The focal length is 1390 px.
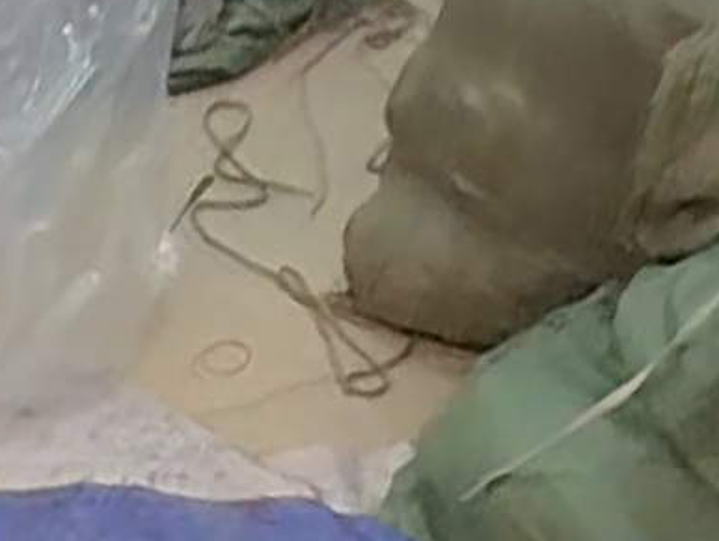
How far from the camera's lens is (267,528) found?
3.498 ft

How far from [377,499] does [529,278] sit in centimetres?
22.7

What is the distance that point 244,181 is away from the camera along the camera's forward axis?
1464 mm

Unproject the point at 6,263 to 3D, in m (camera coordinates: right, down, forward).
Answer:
(-0.288, -0.006, 1.121)

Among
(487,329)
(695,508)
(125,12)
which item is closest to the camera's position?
(695,508)

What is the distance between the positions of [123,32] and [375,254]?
1.095ft

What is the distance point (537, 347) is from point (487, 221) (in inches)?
5.11

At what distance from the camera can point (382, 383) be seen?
1.237 metres

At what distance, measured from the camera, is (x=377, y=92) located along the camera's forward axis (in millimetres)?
1679

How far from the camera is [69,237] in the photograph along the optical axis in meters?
1.156

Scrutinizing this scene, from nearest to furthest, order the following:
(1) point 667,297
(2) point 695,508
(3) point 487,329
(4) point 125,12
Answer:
(2) point 695,508 → (1) point 667,297 → (4) point 125,12 → (3) point 487,329

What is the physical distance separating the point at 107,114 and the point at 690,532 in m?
0.562

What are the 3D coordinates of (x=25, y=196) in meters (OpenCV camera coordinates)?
(-0.265, -0.059, 1.096)

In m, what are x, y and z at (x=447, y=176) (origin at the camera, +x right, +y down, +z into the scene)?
(0.076, -0.081, 1.238)

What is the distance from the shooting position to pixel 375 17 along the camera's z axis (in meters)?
1.691

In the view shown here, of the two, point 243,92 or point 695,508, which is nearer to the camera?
point 695,508

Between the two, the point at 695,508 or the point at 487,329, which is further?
the point at 487,329

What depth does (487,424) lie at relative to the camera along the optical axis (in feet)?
3.462

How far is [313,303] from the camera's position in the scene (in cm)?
134.5

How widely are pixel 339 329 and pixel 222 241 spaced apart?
170mm

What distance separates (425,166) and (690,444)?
0.478 metres

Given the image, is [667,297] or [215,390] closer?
[667,297]

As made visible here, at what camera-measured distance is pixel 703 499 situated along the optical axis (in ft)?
2.840
